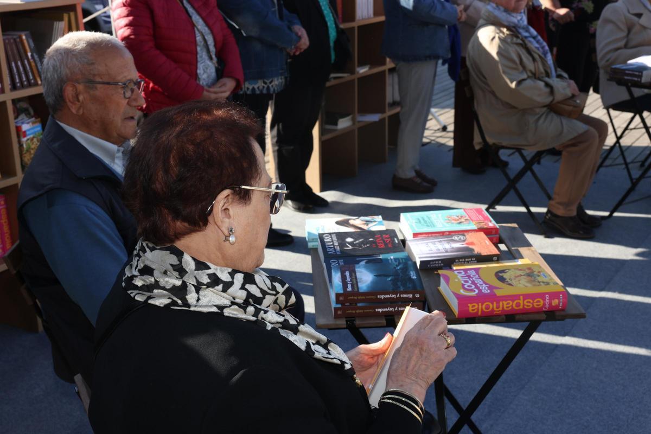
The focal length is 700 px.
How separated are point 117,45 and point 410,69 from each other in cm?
309

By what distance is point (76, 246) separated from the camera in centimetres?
187

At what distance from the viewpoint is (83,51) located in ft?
7.31

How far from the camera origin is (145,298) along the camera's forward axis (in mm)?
1297

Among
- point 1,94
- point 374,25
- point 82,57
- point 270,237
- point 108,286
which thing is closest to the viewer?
point 108,286

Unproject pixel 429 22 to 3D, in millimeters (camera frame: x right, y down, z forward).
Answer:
(716, -1340, 4809)

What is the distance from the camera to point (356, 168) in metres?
5.69

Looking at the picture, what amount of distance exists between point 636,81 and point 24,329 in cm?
384

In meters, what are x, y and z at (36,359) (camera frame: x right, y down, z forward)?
(-1.33, 0.66, 3.21)

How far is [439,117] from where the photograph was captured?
7215mm

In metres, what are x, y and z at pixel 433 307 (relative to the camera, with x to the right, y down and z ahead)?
(0.32, 0.27, 2.08)

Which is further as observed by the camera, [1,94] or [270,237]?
[270,237]

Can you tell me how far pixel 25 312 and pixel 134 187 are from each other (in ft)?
7.94

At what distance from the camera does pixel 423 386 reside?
5.18ft

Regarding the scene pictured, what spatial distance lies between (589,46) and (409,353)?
4871 millimetres

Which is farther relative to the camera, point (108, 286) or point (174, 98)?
point (174, 98)

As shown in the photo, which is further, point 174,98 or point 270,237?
point 270,237

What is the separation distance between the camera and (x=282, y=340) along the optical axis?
51.2 inches

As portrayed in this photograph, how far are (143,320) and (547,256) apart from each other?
337 centimetres

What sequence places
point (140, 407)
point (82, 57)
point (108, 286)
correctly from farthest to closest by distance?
point (82, 57), point (108, 286), point (140, 407)

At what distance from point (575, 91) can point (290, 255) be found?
2060mm

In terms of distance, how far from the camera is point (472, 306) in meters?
1.99

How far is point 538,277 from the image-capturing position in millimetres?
2121
